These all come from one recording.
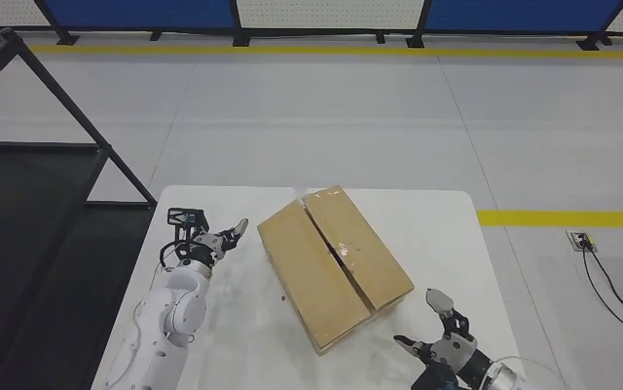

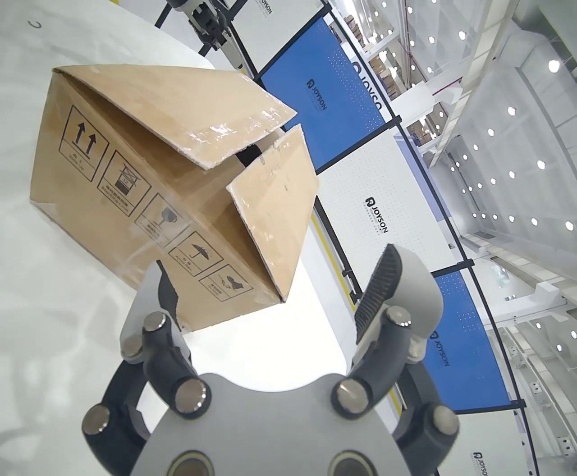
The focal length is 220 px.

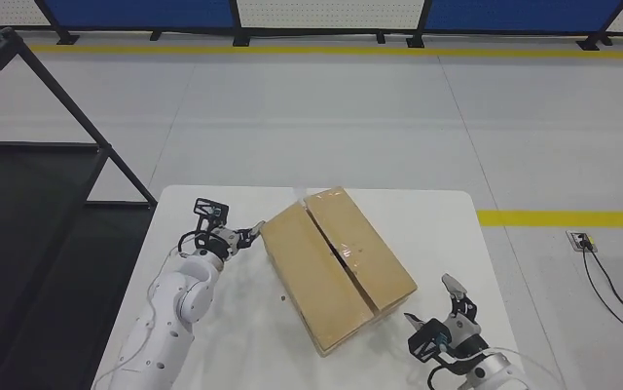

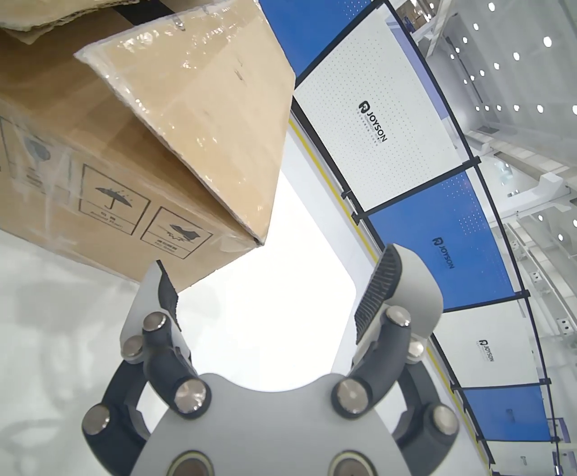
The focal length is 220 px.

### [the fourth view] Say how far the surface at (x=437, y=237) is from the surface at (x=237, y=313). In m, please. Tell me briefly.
roughly 2.64m

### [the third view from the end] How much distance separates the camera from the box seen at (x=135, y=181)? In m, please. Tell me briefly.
Approximately 0.17m.

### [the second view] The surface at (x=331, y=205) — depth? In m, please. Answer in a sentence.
The camera is 2.51m from the surface at (x=331, y=205).

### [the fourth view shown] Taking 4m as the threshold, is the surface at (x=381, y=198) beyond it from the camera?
no

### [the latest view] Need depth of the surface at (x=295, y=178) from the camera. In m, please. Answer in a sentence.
It's 1.85m away.

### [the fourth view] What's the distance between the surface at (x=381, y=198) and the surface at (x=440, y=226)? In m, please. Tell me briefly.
About 0.66m apart.

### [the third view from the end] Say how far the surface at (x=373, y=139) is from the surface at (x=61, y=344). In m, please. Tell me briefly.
Estimated: 2.57m.

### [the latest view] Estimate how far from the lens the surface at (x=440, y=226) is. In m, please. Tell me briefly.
Maybe 2.20m.

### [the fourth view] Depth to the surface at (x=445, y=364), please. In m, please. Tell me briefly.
Around 2.91m.

